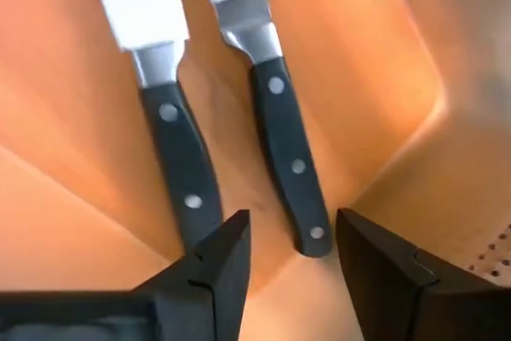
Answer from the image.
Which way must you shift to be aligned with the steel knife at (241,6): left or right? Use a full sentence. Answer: Relative to the end effector, the steel knife at (241,6) falls on the left.
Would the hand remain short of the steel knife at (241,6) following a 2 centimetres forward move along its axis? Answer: Yes.
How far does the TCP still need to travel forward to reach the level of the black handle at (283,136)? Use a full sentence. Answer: The forward offset of the black handle at (283,136) from the gripper's fingertips along the gripper's pointing direction is 0.037 metres.
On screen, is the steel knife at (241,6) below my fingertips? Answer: No.
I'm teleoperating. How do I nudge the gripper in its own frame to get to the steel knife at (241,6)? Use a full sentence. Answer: The TCP reaches the steel knife at (241,6) after a tool-frame translation of 0.021 metres to the left, 0.071 metres up and 0.038 metres forward.
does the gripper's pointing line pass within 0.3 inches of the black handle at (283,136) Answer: No.
